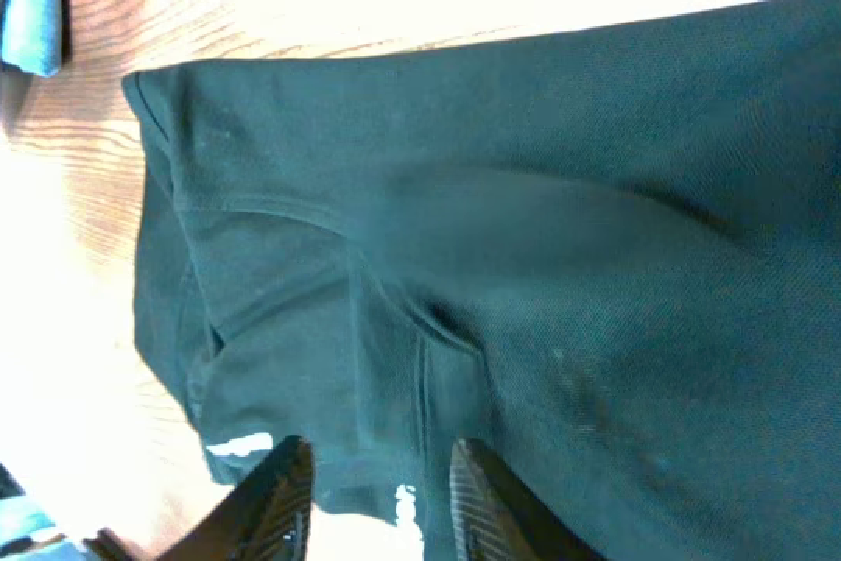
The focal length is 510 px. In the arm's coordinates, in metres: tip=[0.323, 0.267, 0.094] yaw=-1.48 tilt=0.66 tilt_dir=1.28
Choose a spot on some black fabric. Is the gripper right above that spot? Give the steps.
Black fabric: at (541, 234)
Spot straight below the gripper: (552, 331)
Gap right in the picture ≈ -0.002 m
Gap up in the picture ≈ 0.035 m
Picture right, in the arm's axes = (cos(yaw), sin(yaw)) = (cos(-1.48), sin(-1.48)) = (0.091, -0.996)
Picture up, in the arm's axes = (-sin(yaw), cos(yaw)) = (0.996, 0.091)
Move = gap right × picture right + gap up × picture up = -0.002 × (0.091, -0.996) + 0.035 × (0.996, 0.091) = (0.035, 0.005) m
New position = tip + move = (0.323, 0.267) + (0.035, 0.005) = (0.358, 0.272) m
Length of the move = √(0.035² + 0.005²) = 0.035 m
Lined up (within 0.02 m)? 0.035 ≥ 0.02, so no
